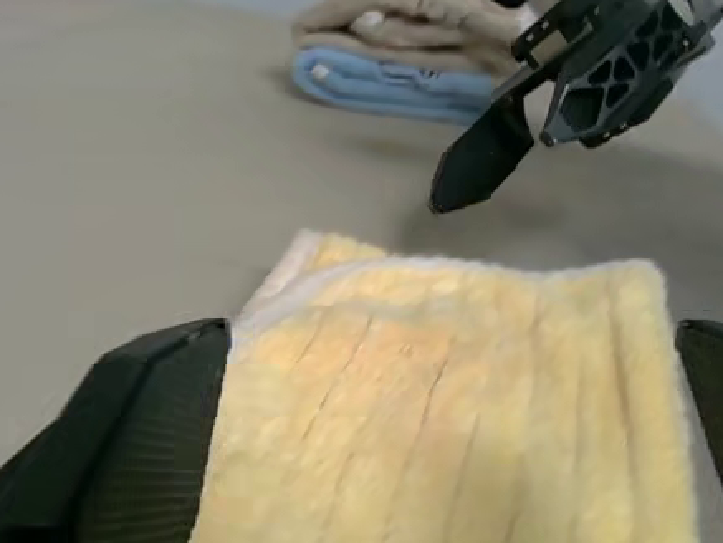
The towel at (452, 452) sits 15.4 cm from the camera.
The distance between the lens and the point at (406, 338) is 18.7 cm.
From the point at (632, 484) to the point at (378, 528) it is 5.9 cm.
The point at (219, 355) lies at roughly 9.7 cm from the camera.
